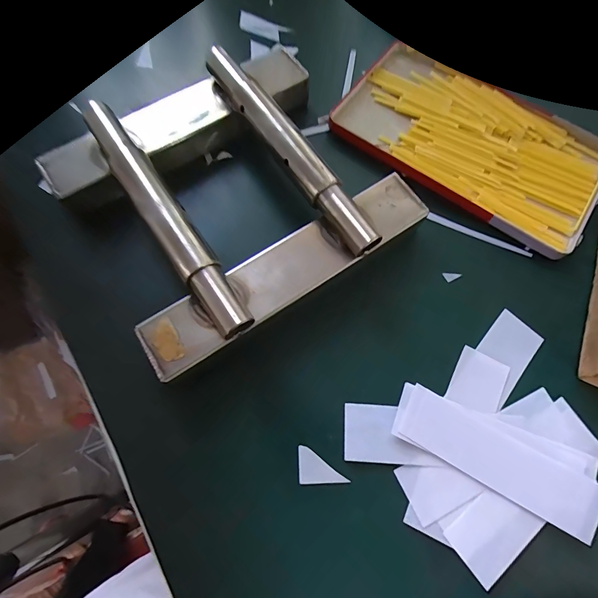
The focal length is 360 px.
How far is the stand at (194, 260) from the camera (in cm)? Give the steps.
Endpoints: (148, 360), (414, 192)
Actual size ≈ 21.0 cm
Size in the image = √((414 - 148)² + (360 - 192)²) = 315 px
Distance = focal length × actual size / size in the image = 360 × 21.0 / 315 = 24.0 cm
